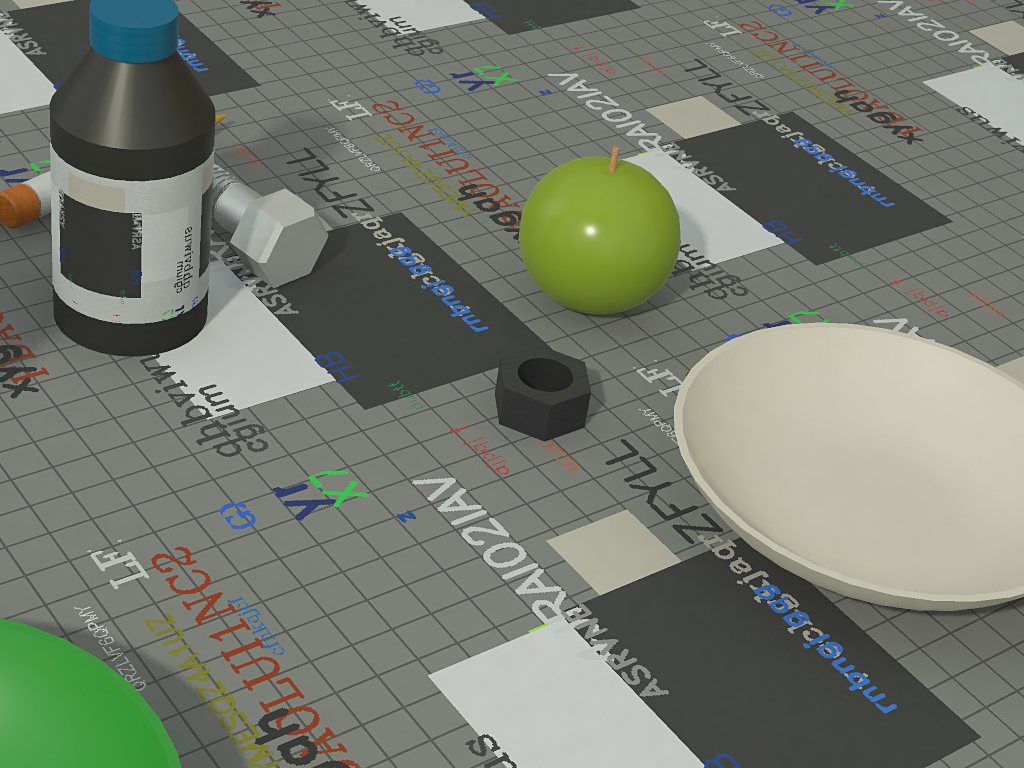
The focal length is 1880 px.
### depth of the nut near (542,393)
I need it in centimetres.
68.4 cm

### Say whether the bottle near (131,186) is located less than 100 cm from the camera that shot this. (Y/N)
Y

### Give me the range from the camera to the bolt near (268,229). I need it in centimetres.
72.9 cm

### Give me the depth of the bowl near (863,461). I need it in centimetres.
69.8 cm

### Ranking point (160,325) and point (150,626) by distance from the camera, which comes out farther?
point (160,325)

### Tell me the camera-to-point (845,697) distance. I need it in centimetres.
60.3 cm

